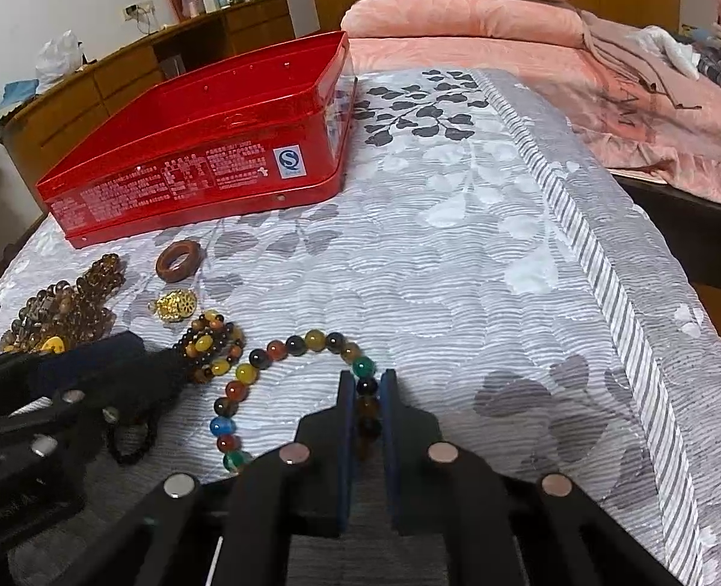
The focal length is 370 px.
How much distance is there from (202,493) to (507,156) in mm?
240

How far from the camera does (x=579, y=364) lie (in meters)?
0.12

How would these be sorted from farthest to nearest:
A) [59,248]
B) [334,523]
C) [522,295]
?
[59,248]
[522,295]
[334,523]

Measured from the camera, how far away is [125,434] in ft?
0.42

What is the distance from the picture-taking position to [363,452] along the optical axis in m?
0.11

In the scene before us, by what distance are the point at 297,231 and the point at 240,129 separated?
0.07 meters

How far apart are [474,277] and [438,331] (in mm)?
32

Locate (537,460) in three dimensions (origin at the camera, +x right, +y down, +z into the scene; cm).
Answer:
(5.5, 5.2, 9.7)

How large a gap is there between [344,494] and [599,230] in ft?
0.56

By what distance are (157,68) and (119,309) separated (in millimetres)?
1873

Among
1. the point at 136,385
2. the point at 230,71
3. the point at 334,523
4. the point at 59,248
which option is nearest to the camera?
the point at 334,523

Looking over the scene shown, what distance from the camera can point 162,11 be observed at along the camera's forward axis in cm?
161.4

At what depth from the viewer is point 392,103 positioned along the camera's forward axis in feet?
1.00

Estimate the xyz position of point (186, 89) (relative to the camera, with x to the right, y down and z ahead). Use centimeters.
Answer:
(-20.5, -23.9, 35.2)

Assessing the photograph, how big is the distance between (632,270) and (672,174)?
0.69 m

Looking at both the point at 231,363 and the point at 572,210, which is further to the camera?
the point at 572,210

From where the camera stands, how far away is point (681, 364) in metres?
0.10

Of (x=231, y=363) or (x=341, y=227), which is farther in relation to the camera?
(x=341, y=227)

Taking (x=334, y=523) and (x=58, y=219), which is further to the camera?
(x=58, y=219)

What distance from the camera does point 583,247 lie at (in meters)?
0.15

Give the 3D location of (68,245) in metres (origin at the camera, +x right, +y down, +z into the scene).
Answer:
(-0.264, -0.043, 0.255)

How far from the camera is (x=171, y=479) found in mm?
64

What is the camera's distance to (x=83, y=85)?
1060 millimetres
